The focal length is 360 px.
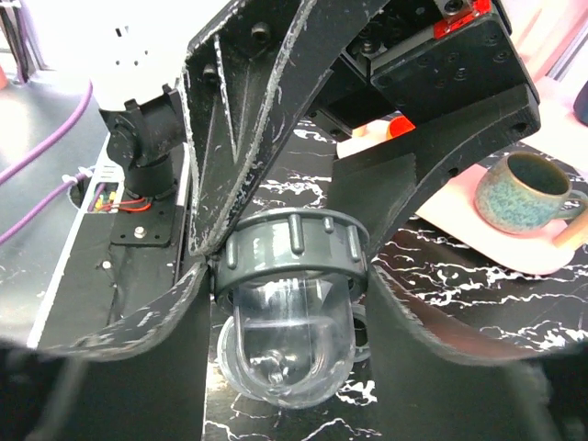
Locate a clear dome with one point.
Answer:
(289, 345)

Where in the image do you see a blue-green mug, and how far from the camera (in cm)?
(524, 193), 45.8 cm

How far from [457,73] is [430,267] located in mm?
388

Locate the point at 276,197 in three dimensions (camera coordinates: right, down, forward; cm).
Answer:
(-3.2, -4.0, 53.1)

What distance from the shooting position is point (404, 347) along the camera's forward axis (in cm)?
8.3

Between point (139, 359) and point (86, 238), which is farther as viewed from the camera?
point (86, 238)

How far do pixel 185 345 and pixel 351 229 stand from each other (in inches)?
2.76

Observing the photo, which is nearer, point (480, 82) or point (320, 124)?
point (480, 82)

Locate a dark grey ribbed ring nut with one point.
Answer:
(292, 248)

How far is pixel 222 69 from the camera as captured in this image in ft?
0.419

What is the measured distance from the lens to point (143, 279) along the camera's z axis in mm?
409

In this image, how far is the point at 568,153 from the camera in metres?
0.377

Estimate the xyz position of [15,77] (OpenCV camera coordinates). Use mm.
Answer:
(-481, -250, 606)

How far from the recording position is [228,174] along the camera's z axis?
0.402ft

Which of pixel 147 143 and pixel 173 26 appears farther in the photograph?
pixel 147 143

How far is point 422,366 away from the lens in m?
0.072

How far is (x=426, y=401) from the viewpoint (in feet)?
0.228

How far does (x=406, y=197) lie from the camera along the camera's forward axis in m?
0.159

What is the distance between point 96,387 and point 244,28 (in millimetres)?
117

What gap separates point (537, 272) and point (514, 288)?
0.038 metres
